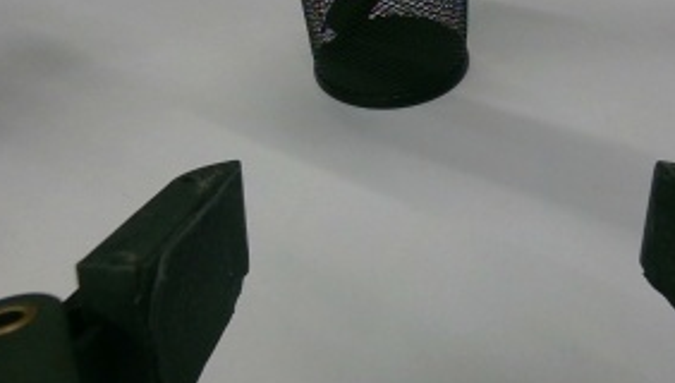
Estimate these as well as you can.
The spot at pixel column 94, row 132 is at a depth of 10.7 in.
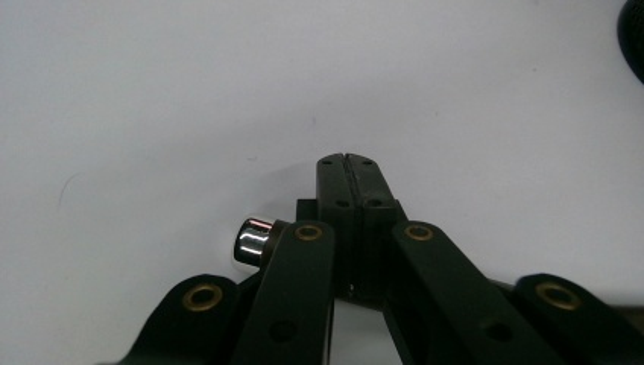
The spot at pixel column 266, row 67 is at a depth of 5.7 in.
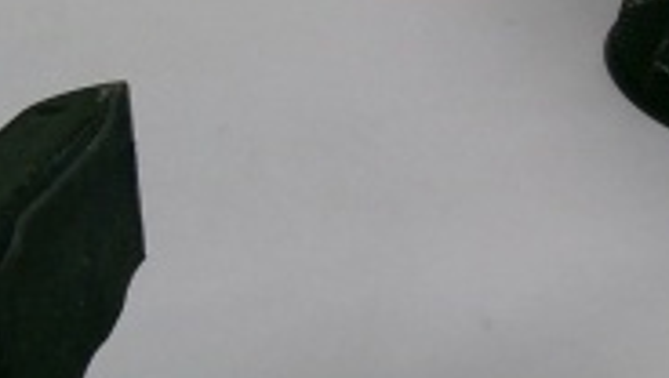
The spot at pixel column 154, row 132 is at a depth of 10.1 in.
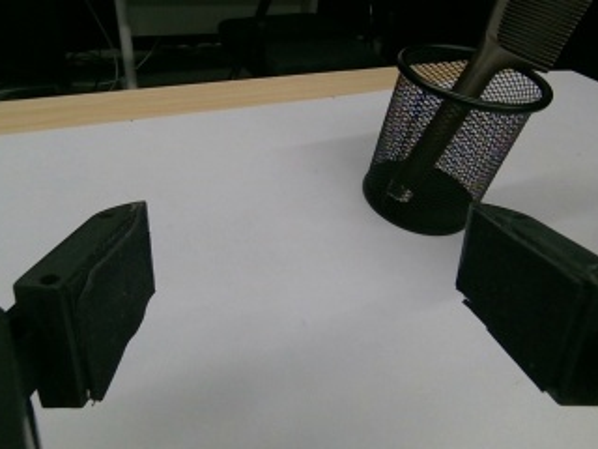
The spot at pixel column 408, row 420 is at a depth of 7.4 in.
